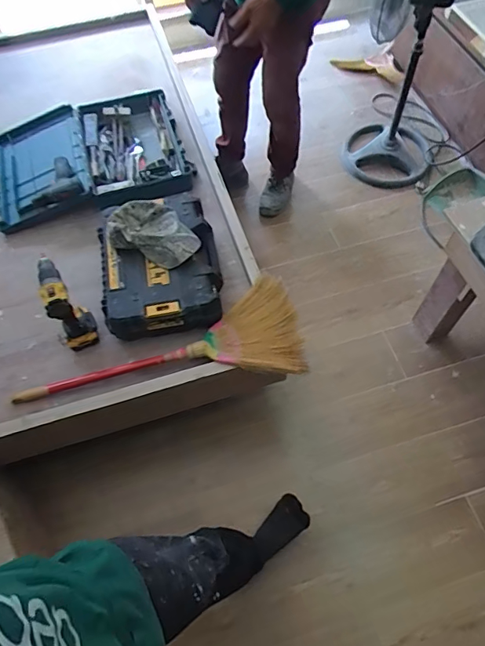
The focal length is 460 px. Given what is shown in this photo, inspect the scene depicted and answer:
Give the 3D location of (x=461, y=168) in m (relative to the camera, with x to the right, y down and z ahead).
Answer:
(0.896, -0.630, 1.885)

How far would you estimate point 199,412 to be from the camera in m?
1.55

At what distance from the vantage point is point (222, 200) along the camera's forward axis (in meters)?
1.44

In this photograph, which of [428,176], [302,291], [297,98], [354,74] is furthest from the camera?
[354,74]

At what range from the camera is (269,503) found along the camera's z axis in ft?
4.62

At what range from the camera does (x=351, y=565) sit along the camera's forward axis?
1323 millimetres

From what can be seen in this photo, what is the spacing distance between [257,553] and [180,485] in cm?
37.3

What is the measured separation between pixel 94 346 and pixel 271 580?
826 mm

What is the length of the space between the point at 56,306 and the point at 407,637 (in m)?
1.25

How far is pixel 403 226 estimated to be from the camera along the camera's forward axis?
1.88 metres

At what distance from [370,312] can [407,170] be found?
29.03 inches

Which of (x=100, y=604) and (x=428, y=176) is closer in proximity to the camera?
(x=100, y=604)

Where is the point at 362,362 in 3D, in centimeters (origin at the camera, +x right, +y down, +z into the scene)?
(42.1, 13.9, 161.4)

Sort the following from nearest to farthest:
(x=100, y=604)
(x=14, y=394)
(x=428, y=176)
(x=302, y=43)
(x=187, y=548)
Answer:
(x=100, y=604)
(x=187, y=548)
(x=14, y=394)
(x=302, y=43)
(x=428, y=176)

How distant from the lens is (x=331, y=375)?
5.184 ft

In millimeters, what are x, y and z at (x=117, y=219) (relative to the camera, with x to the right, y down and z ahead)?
(-340, -280, 1254)

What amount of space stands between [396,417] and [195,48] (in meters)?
2.02

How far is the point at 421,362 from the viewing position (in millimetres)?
1617

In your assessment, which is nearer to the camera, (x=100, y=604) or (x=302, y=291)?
(x=100, y=604)

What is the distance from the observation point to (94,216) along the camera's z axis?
55.93 inches

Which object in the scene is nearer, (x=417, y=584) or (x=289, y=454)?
(x=417, y=584)

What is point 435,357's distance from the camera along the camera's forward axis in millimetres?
1620

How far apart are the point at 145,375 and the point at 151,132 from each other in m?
0.87
